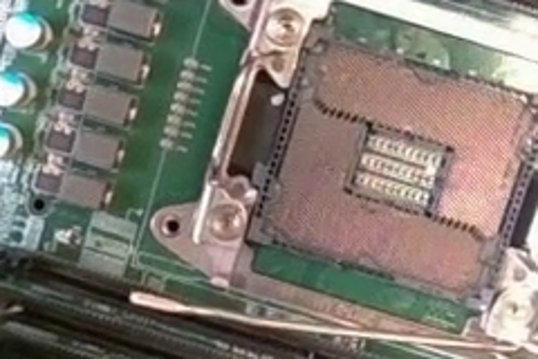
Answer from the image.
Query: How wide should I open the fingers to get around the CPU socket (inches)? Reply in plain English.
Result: 2.3 in or so.
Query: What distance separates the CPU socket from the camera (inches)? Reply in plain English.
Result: Roughly 8.1 in from the viewpoint.
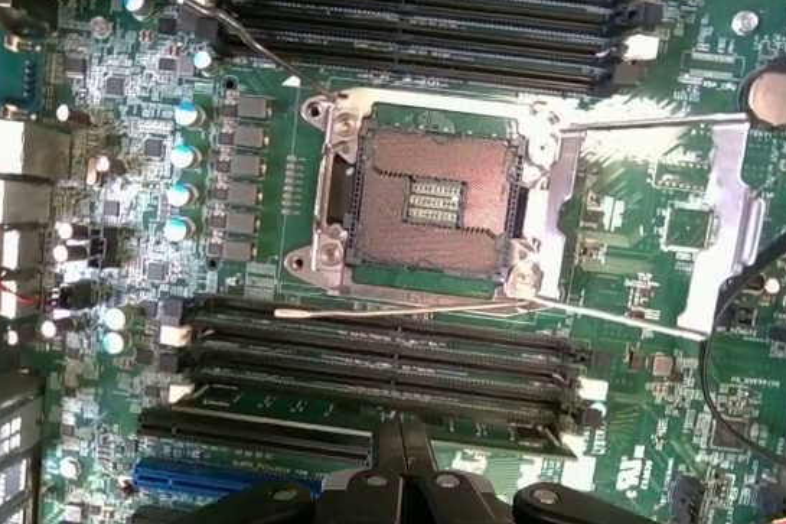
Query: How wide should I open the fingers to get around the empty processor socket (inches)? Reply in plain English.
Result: 2.5 in or so.
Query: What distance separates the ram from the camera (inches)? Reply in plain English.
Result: Roughly 8.4 in from the viewpoint.
